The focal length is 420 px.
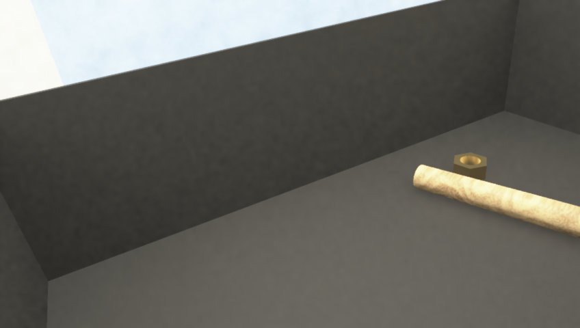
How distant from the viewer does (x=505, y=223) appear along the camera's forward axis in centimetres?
37.7

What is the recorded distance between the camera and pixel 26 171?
1.109 feet

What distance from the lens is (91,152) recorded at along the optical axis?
355mm

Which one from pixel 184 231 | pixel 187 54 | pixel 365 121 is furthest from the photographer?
pixel 187 54

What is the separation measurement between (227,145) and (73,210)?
0.487 ft

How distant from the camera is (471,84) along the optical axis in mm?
536

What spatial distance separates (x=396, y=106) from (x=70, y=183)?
13.85 inches

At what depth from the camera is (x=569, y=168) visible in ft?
1.45

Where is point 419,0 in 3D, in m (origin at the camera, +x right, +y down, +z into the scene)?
(0.252, -0.319, 0.813)

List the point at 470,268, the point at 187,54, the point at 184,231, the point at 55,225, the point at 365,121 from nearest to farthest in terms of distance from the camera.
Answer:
the point at 470,268 → the point at 55,225 → the point at 184,231 → the point at 365,121 → the point at 187,54

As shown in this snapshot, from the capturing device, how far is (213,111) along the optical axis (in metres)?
0.39

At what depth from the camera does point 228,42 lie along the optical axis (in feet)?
2.47

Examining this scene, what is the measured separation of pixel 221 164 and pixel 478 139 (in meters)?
0.32

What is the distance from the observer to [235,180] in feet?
1.41

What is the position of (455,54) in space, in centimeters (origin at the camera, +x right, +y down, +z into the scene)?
(20.0, -13.2, 50.4)

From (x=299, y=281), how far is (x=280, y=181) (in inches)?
5.47

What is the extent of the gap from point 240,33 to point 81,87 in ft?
1.51

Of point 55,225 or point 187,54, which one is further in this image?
point 187,54

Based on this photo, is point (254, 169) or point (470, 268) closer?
point (470, 268)

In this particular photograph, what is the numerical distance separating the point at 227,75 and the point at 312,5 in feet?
1.46

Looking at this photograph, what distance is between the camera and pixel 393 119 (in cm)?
49.9

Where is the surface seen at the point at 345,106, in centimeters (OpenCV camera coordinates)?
(6.1, -6.3, 45.9)

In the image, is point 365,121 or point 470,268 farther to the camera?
point 365,121
